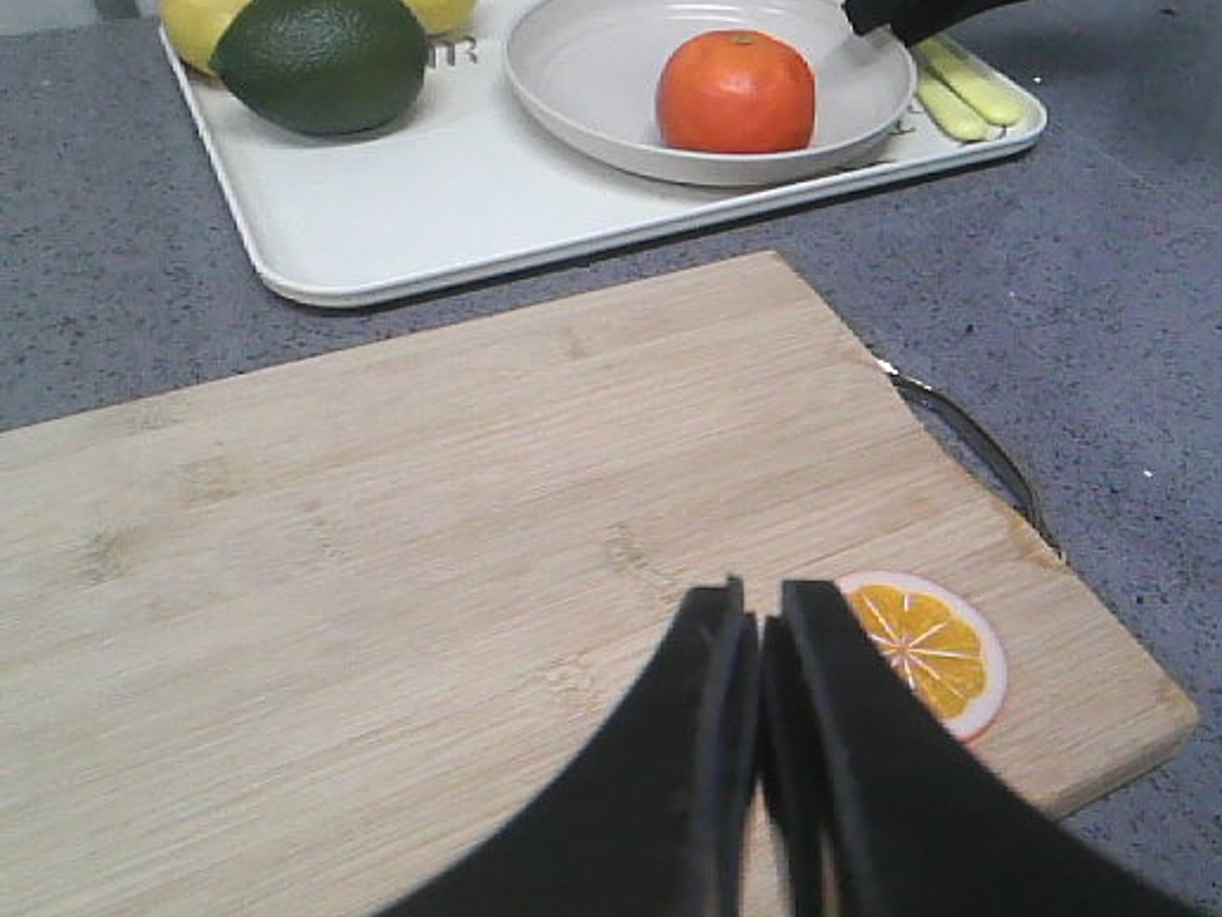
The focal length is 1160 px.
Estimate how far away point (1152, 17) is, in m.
0.721
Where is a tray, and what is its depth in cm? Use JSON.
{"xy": [460, 195], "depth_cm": 49.6}
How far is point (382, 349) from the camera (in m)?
0.397
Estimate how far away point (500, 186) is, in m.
0.504
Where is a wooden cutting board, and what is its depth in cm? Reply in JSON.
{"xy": [323, 603], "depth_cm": 31.7}
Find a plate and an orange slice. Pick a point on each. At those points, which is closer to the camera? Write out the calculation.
Plate: at (586, 53), depth ≈ 60.9 cm
Orange slice: at (934, 638), depth ≈ 32.0 cm
Compare the depths: 32.0 < 60.9
Closer to the camera: orange slice
